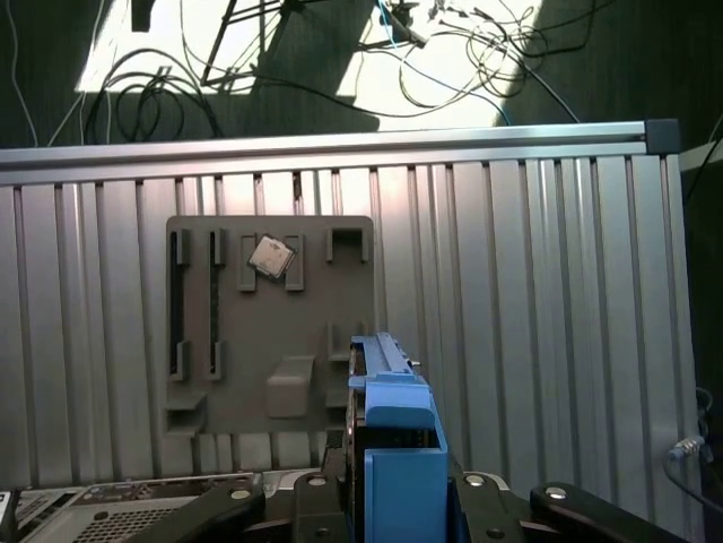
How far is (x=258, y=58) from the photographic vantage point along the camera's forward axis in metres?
1.302

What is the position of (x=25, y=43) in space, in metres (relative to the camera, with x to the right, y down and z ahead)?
(-0.966, -0.672, 1.271)

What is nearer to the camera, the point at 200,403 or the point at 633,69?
the point at 200,403

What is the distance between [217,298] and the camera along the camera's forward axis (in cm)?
44.4

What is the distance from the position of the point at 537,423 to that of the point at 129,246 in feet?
1.522

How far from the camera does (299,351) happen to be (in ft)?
1.481

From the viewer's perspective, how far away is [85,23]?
1.276 meters

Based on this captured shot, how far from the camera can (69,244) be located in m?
0.446

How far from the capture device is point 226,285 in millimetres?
446

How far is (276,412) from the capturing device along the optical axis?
31.2 centimetres

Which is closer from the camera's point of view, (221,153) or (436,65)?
(221,153)

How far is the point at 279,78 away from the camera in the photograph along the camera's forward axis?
1.306 meters

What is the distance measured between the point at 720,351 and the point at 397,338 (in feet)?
4.536

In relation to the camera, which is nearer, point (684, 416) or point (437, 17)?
point (684, 416)

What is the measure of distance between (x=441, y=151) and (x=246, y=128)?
3.196 ft

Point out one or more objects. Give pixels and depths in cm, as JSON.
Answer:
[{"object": "disk", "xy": [395, 424], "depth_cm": 11.6}, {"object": "small processor chip", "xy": [272, 256], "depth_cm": 43.9}]

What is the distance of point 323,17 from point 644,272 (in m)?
1.210

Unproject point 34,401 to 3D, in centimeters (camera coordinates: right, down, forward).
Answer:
(-32.9, 12.4, 44.4)
